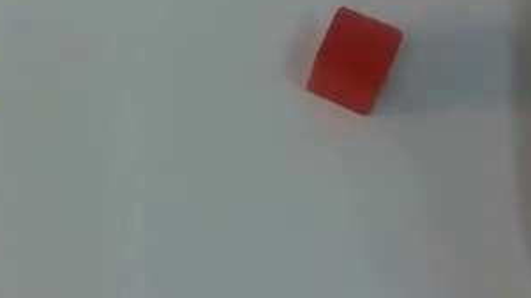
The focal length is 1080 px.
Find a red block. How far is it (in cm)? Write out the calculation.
Pixel: (357, 52)
Edge pixels: (336, 101), (373, 17)
Size in the image = √((373 − 336)² + (101 − 17)²) = 92 px
Real size ≈ 3.8 cm
Distance from the camera = focal length × real size ÷ size in the image = 1080 × 3.8 ÷ 92 = 44.6 cm
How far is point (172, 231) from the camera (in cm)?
43.3
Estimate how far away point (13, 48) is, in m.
0.47
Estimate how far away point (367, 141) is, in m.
0.45
